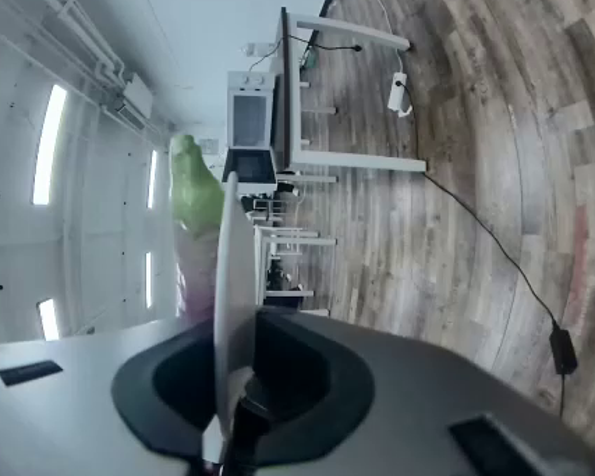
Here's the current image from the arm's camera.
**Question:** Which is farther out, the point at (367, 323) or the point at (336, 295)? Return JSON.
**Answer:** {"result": "point at (336, 295)"}

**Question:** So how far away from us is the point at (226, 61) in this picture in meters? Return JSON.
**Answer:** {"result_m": 2.4}

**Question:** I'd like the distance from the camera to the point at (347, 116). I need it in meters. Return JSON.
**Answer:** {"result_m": 1.7}

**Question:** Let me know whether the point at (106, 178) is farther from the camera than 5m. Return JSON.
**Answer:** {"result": false}

